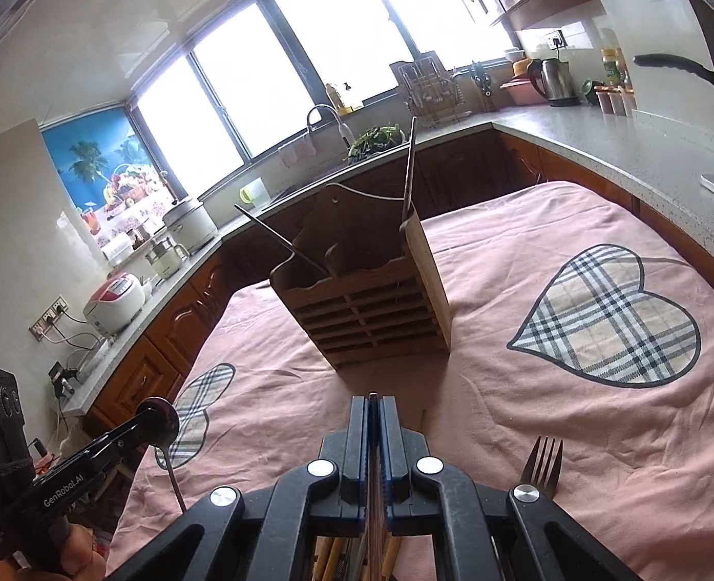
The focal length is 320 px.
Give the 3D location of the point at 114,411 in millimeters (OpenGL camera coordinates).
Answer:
(-831, -377, -777)

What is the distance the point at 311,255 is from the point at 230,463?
0.254 m

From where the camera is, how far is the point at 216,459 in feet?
1.026

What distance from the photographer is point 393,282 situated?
271mm

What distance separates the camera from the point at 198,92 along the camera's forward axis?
1759mm

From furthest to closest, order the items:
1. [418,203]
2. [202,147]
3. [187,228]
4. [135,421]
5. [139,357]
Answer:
[202,147]
[187,228]
[418,203]
[139,357]
[135,421]

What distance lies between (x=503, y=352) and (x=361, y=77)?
1.958 m

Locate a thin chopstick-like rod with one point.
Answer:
[374,485]

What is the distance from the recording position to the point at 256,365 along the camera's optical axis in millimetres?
448

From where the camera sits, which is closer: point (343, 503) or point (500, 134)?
point (343, 503)

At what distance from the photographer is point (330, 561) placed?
17.0 cm

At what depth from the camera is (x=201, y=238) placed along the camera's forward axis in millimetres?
1640

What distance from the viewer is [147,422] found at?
6.46 inches

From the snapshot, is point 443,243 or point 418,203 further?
point 418,203

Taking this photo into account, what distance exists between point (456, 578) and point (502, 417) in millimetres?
210

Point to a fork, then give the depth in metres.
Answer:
[545, 467], 0.162 metres

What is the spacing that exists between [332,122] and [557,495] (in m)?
1.876

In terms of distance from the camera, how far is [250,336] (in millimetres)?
532

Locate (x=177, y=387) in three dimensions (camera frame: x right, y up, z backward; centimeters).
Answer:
(-72.1, -36.7, -106.7)
